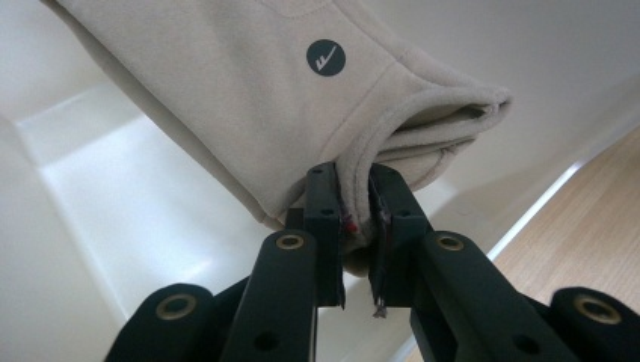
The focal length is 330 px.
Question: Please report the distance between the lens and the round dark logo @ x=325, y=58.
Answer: roughly 15.9 cm

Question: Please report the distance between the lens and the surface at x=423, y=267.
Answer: roughly 7.1 cm

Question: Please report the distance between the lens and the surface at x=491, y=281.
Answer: roughly 6.0 cm

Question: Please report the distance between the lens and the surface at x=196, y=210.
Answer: roughly 20.9 cm

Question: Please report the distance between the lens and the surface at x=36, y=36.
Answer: roughly 21.3 cm

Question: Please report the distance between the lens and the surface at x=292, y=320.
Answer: roughly 5.2 cm

